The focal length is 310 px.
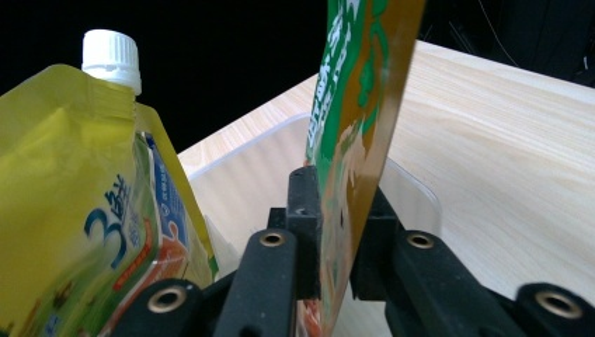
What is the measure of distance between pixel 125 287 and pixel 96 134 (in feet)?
0.196

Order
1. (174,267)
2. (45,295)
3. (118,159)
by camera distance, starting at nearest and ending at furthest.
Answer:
(45,295) < (118,159) < (174,267)

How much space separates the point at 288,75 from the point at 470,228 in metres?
0.765

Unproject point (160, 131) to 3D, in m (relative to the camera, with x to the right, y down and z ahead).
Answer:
(-0.075, -0.021, 0.167)

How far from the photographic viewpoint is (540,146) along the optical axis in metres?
0.253

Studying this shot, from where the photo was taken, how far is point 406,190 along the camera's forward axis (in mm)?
186

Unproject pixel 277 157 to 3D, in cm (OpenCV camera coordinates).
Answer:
(-1.6, -0.9, 24.9)

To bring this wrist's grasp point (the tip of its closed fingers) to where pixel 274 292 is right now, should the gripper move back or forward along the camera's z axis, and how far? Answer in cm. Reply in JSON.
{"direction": "back", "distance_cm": 5.7}

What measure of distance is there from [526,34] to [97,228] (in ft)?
4.459

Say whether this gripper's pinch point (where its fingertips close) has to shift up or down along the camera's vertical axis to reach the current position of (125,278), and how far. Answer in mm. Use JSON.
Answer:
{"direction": "down", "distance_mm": 34}

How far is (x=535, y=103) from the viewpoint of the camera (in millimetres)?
288

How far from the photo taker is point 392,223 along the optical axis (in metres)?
0.076

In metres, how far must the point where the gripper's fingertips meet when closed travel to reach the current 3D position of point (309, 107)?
0.298

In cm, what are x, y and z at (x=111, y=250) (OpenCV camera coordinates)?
(-6.8, 3.0, 11.0)

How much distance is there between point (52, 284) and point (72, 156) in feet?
0.127

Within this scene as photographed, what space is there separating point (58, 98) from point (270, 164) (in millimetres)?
161

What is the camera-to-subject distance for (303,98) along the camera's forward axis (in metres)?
0.416

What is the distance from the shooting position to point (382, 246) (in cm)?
7.7

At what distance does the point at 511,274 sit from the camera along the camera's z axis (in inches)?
7.66

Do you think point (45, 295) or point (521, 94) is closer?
point (45, 295)

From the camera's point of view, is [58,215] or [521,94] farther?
[521,94]

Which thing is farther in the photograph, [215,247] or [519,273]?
[215,247]

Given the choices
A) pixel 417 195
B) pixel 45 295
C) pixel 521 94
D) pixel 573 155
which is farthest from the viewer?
pixel 521 94

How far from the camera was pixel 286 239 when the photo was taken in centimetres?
7.2

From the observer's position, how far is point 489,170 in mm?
253

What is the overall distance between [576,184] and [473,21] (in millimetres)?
1148

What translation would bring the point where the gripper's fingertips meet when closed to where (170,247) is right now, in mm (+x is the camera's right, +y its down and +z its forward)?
(-71, 30, 36)
